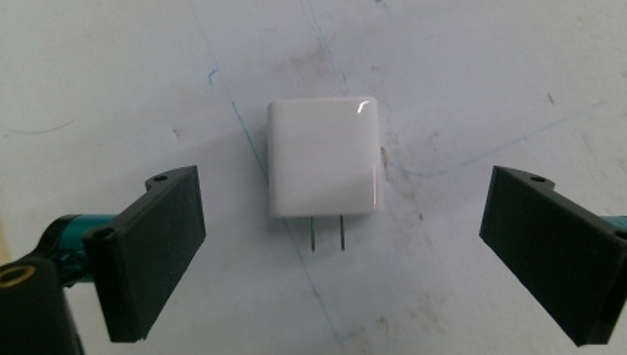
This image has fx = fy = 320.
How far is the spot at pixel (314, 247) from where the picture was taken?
15.3 centimetres from the camera.

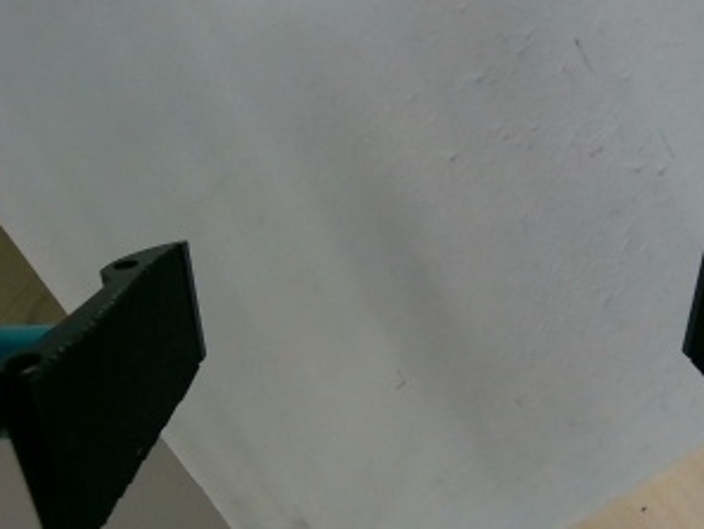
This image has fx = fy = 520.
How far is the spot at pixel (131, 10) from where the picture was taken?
20.4 centimetres from the camera.

